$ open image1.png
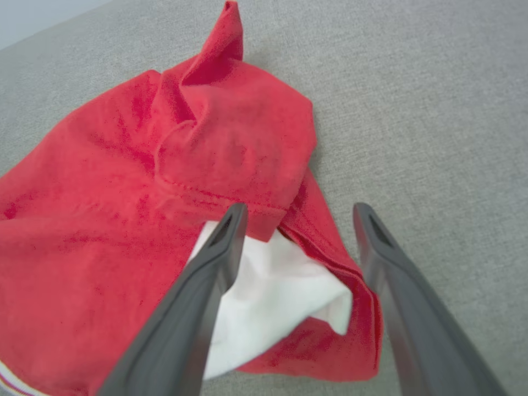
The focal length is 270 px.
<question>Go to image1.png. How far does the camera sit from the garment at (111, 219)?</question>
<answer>About 17.7 centimeters</answer>
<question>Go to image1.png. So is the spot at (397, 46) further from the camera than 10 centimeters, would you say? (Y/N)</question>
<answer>Y</answer>
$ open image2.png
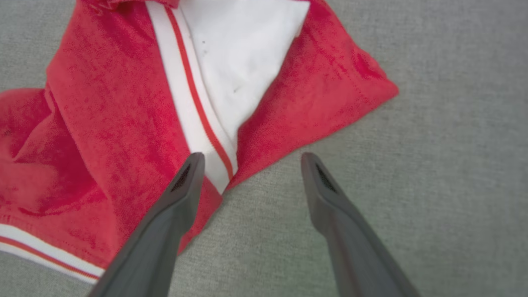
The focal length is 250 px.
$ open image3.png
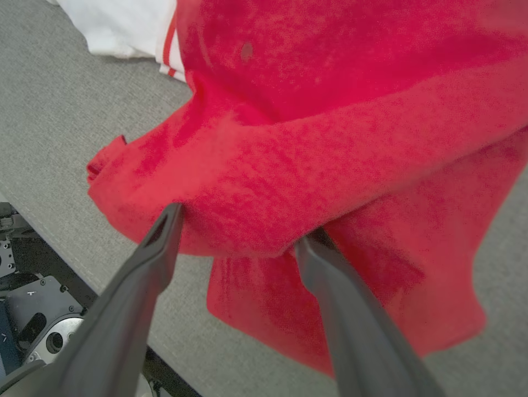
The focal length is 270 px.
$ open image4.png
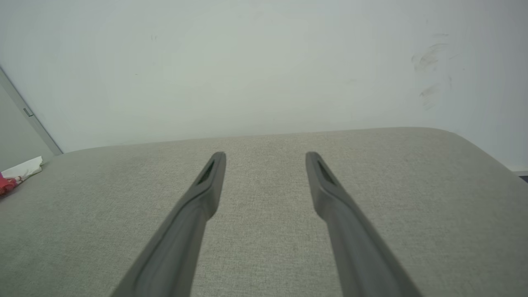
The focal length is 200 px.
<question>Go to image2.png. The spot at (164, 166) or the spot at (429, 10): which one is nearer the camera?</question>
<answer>The spot at (164, 166)</answer>
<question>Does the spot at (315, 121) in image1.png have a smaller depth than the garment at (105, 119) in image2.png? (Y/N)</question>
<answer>N</answer>
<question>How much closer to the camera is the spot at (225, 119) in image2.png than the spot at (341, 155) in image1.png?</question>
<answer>4.2 centimeters</answer>
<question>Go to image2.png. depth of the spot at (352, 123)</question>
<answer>About 14.3 centimeters</answer>
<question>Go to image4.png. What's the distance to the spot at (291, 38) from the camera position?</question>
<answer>About 52.6 centimeters</answer>
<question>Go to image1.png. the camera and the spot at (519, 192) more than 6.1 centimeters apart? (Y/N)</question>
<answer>Y</answer>
